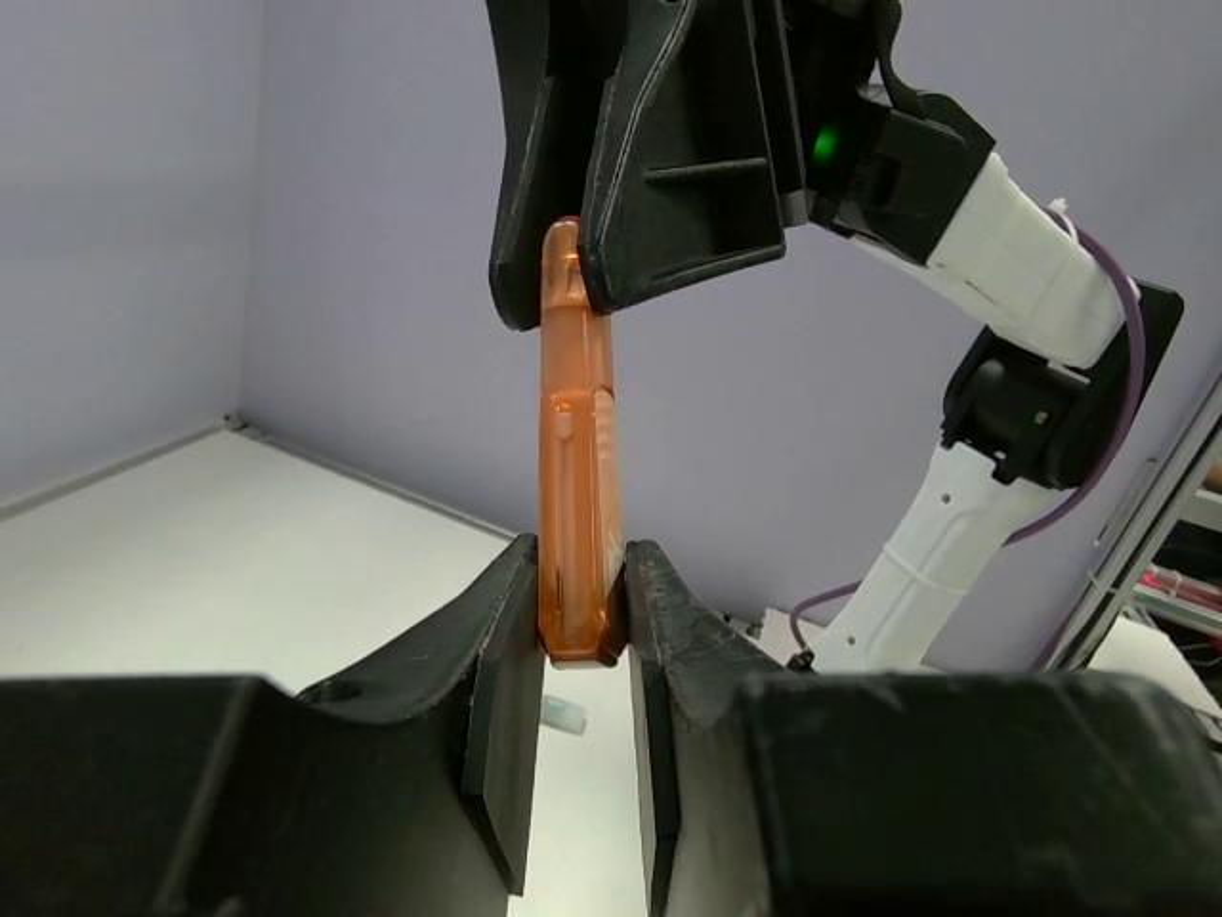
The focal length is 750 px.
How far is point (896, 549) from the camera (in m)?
0.504
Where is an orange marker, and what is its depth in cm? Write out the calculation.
Position in the image: (579, 467)
Opposite edges: (540, 442), (615, 440)
Span in the image = sqrt((615 - 540)**2 + (442 - 440)**2) = 75 px
True span ~ 1.3 cm
Distance = focal length * true span / span in the image = 750 * 1.3 / 75 = 13.0 cm
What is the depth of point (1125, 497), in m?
0.728
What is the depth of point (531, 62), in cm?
17.0
